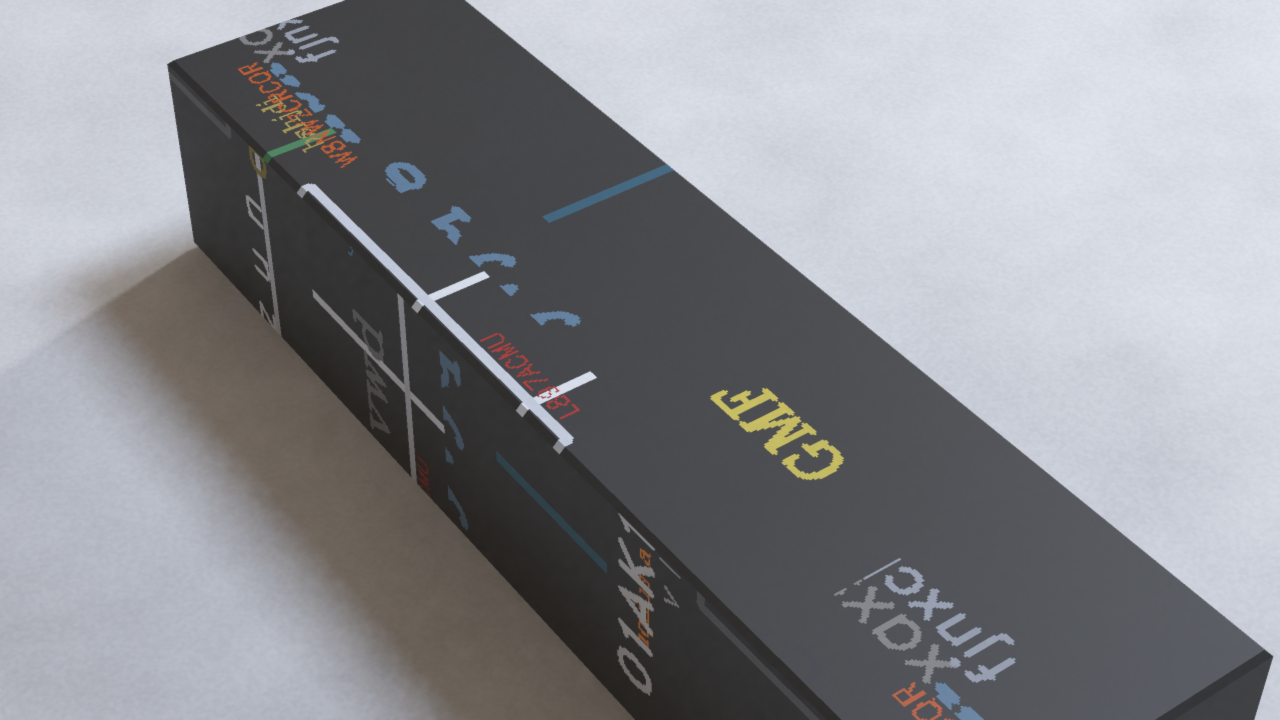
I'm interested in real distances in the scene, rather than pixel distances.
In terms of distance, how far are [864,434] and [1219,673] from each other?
51mm

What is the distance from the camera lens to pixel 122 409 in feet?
1.037

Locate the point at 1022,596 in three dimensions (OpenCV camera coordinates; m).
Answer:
(0.042, 0.026, 0.244)

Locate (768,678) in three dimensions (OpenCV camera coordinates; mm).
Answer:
(14, 34, 239)

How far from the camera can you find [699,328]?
0.278 metres

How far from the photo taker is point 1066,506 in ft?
0.836

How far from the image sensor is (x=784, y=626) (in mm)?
240

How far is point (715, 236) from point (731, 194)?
0.215 ft

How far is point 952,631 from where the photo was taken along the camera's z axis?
0.240m

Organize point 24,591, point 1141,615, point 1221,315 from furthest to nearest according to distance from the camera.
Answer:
point 1221,315 > point 24,591 > point 1141,615

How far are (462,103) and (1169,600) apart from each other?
126 millimetres

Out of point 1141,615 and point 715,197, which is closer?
point 1141,615

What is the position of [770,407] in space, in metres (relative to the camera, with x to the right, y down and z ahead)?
(0.016, 0.006, 0.267)

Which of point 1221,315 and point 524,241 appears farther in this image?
point 1221,315

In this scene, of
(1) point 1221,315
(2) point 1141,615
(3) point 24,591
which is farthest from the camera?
(1) point 1221,315

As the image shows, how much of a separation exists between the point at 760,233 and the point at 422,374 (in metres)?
0.081

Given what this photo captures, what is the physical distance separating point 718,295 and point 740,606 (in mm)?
54

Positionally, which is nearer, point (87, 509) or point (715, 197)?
point (87, 509)

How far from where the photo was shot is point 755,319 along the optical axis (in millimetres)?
279

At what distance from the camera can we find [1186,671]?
23.6 centimetres

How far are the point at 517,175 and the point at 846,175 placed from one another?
78mm

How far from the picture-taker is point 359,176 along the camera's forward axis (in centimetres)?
30.1

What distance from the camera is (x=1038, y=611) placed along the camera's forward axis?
0.242m
